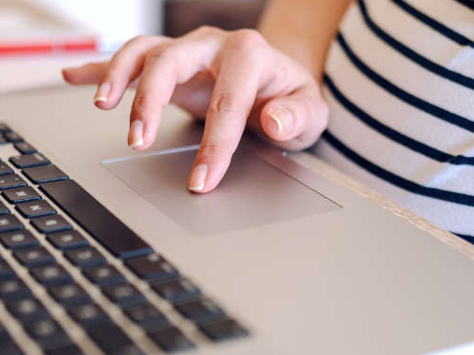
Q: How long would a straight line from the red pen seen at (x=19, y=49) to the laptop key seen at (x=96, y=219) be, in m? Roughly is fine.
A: 0.40 meters.
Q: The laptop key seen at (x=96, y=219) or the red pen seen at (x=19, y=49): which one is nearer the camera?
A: The laptop key.
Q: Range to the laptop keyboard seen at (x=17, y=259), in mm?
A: 632 millimeters.
